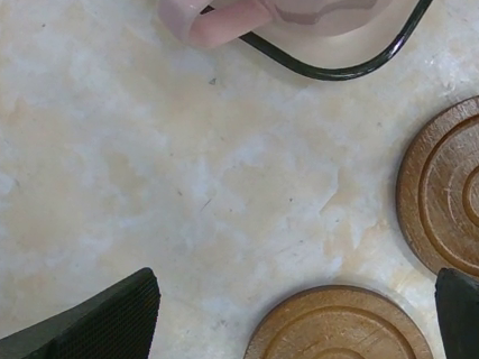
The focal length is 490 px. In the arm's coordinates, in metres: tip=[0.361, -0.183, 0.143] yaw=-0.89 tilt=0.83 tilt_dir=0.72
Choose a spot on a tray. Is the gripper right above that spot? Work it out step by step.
Tray: at (325, 58)
Spot straight below the gripper: (305, 244)
Error right in the picture ≈ 0.011 m
Error up in the picture ≈ 0.102 m
Picture right, in the arm's axes = (cos(yaw), sin(yaw)) = (cos(-0.89), sin(-0.89)) = (0.629, -0.777)
Picture up, in the arm's axes = (-sin(yaw), cos(yaw)) = (0.777, 0.629)
Move = error right × picture right + error up × picture up = 0.011 × (0.629, -0.777) + 0.102 × (0.777, 0.629) = (0.086, 0.056) m
Target = tip + move = (0.361, -0.183) + (0.086, 0.056) = (0.447, -0.127) m
Distance to move = √(0.086² + 0.056²) = 0.103 m
Lined up (within 0.02 m)? 0.103 ≥ 0.02, so no
